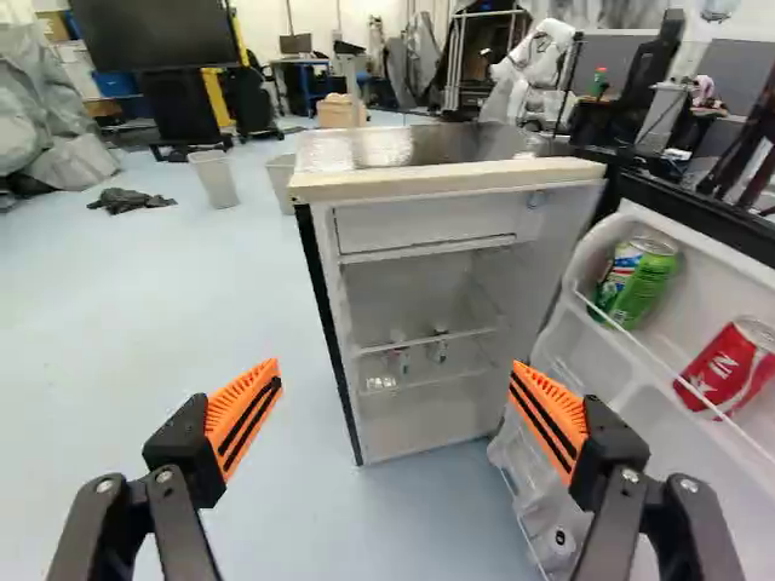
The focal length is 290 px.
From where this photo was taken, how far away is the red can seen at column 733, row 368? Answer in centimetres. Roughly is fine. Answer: about 26 cm
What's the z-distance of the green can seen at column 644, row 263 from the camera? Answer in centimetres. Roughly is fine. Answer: about 33 cm
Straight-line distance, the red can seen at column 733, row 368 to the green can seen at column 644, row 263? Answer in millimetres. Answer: about 131 mm
